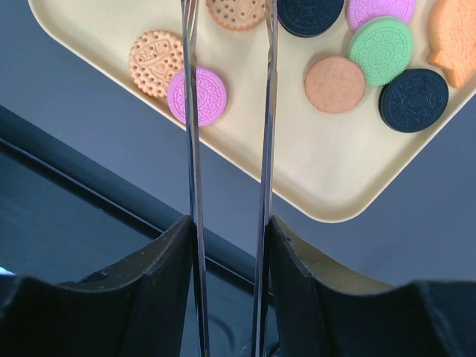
Which side should I shove the round orange cookie @ (x=335, y=83) from, right or left, so it slides out of the frame across the more distant side edge?

Right.

Would turning the camera to the left make the pink cookie @ (x=362, y=11) drift toward the edge of the frame?

Yes.

Is the round orange cookie @ (x=335, y=83) lost if only the right half of the frame is kept?

No.

